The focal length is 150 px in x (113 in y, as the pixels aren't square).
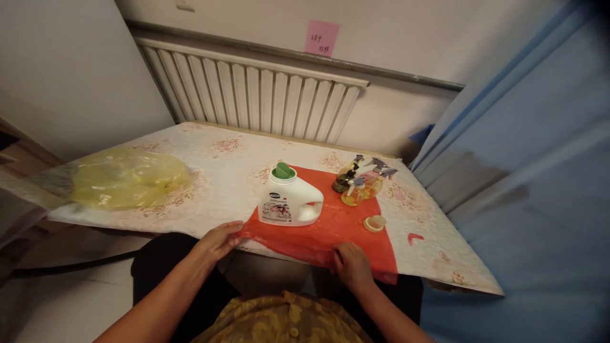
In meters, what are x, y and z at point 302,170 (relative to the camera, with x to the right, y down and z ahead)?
(-0.010, -0.007, 0.774)

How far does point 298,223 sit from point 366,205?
0.33 metres

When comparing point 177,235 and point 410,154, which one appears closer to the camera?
point 177,235

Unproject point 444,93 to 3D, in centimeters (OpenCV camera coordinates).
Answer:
(73.2, -54.3, 79.8)

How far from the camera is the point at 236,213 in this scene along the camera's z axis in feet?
1.66

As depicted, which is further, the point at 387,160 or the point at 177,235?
the point at 387,160

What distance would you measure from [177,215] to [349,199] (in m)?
0.59

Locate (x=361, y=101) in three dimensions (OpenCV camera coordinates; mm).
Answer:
(341, -557, 918)

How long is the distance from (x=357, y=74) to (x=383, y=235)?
38.60 inches

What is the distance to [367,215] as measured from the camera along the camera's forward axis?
58.8cm

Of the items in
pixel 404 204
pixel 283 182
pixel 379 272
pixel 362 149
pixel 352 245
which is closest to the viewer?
pixel 283 182

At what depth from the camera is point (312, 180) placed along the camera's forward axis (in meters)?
0.72

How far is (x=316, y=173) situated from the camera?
2.536 feet

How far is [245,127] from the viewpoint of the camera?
3.728 feet

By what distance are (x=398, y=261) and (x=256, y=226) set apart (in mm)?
443

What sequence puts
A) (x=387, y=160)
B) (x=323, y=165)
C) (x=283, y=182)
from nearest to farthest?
1. (x=283, y=182)
2. (x=323, y=165)
3. (x=387, y=160)

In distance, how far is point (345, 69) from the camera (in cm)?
76.6

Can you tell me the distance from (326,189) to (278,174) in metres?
0.40

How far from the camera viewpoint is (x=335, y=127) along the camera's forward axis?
1.08m

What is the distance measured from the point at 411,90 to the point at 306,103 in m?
0.57

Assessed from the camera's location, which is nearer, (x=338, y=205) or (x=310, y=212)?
(x=310, y=212)

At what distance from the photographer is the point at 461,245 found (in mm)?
546

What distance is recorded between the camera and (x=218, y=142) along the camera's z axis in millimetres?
896
